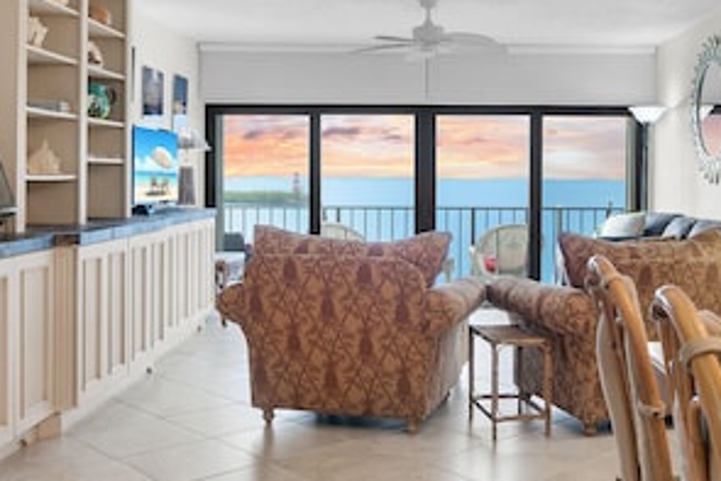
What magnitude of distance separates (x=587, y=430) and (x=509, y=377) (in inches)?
46.6

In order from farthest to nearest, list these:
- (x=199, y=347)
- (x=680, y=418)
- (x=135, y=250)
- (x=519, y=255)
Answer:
(x=519, y=255) → (x=199, y=347) → (x=135, y=250) → (x=680, y=418)

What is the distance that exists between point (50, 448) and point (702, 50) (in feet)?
17.9

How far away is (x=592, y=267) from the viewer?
1622 mm

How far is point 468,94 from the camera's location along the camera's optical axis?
321 inches

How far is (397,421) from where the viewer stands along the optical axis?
13.8 ft

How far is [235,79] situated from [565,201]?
3.58m

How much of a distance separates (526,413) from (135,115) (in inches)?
148

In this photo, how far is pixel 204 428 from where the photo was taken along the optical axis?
4.16 m

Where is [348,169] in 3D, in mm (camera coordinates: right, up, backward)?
(-111, 734, -8492)

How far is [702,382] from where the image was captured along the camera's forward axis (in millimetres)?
839

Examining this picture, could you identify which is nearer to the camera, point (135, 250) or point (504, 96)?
point (135, 250)

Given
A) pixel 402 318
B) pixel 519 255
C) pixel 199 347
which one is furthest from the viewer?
pixel 519 255

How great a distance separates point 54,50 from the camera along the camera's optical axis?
471cm

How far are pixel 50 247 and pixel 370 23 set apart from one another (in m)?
3.75

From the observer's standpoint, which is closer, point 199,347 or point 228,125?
point 199,347

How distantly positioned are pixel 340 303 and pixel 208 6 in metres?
3.38

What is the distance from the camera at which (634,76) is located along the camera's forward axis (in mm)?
8042

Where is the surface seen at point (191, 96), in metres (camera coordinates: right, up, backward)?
(-1.59, 1.39, -7.99)

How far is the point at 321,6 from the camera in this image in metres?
6.23

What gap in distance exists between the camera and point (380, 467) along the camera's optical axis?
353cm

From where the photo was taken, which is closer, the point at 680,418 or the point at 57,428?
the point at 680,418

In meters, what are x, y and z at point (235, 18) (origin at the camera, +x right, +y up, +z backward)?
(-1.01, 1.83, -6.81)
